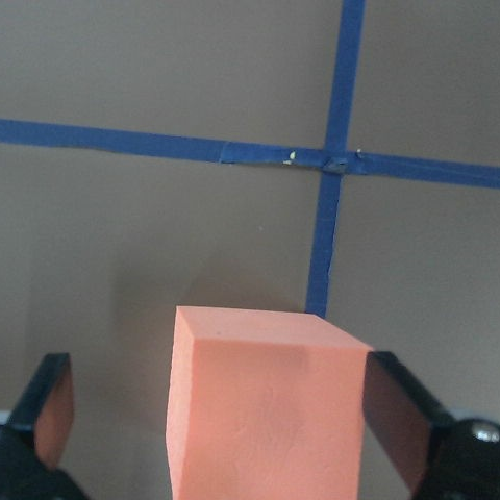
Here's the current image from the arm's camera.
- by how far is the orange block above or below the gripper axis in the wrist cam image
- Down 1.8 cm.
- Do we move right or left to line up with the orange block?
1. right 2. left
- 1
